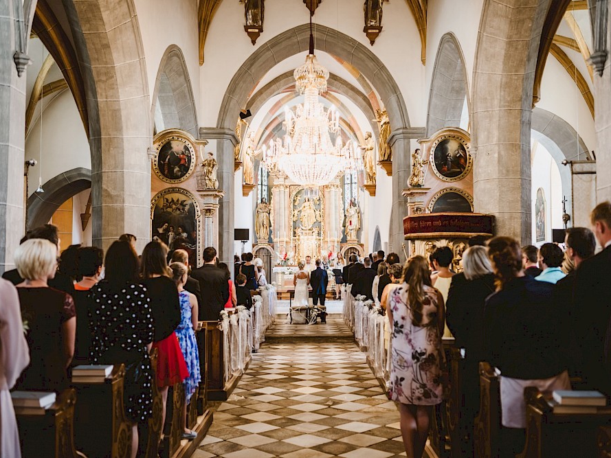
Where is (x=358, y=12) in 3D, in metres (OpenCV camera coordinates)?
(1.22, -4.99, 14.02)

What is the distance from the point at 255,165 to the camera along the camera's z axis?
94.3 feet

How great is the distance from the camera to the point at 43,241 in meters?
2.88

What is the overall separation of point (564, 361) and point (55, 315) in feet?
8.12

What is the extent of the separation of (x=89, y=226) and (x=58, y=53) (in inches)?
355

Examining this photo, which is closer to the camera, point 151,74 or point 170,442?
point 170,442

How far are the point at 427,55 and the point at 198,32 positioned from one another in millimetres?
5130

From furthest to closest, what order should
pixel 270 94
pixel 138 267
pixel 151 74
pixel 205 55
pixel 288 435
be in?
1. pixel 270 94
2. pixel 205 55
3. pixel 151 74
4. pixel 288 435
5. pixel 138 267

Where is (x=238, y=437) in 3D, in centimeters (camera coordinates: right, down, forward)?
(-56, 174, 508)

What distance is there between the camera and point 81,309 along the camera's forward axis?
3274 mm

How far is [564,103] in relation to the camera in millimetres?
13943

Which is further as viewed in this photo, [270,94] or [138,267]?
[270,94]

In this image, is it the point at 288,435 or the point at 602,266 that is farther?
the point at 288,435

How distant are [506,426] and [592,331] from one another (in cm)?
68

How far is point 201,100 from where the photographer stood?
13793 mm

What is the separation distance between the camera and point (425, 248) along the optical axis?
9661 mm

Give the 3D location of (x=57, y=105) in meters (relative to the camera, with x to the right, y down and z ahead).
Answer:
(-6.14, -3.06, 15.10)

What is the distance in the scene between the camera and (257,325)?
1020 cm

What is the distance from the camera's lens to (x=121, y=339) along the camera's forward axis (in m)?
3.30

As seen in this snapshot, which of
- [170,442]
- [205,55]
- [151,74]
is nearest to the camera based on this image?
[170,442]

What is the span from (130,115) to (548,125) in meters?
9.58

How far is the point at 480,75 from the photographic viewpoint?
9324 mm

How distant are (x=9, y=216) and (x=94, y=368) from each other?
7.99 feet
